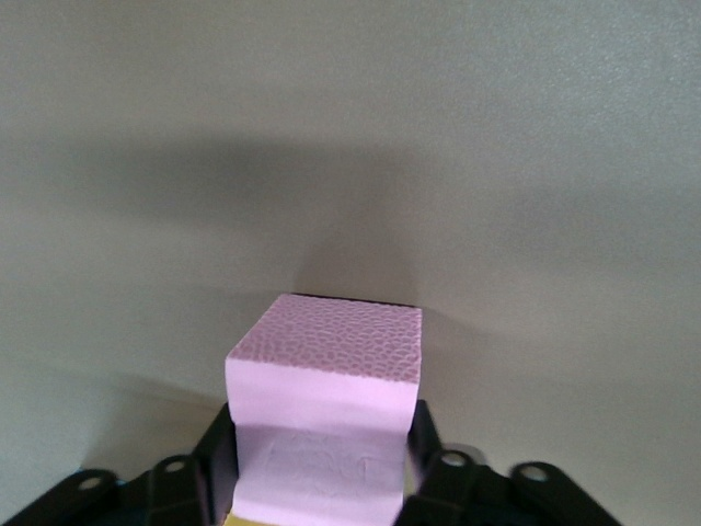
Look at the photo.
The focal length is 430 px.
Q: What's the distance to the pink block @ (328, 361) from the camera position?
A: 134 millimetres
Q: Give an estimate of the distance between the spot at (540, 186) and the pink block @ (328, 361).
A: 100 millimetres
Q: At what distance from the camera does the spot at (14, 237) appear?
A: 199 millimetres
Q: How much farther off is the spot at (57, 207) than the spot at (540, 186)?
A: 34 millimetres
